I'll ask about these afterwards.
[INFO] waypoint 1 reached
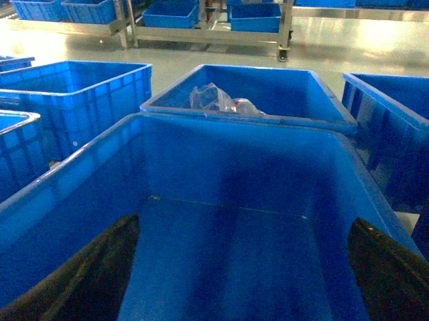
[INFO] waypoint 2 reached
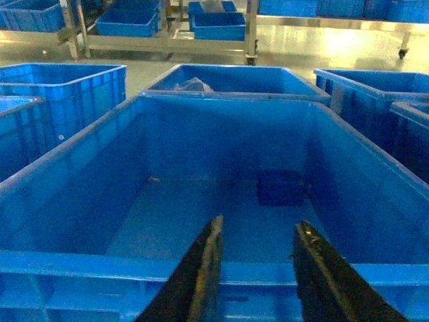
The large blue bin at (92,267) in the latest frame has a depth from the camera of 156mm.
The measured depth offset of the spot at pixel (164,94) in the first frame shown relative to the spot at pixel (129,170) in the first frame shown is 116mm.
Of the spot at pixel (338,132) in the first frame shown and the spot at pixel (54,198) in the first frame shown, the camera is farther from the spot at pixel (338,132) in the first frame shown.
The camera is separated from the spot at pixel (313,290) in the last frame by 80mm.
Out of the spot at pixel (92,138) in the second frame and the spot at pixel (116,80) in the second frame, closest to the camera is the spot at pixel (92,138) in the second frame.
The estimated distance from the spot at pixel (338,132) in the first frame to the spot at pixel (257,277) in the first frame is 241mm.
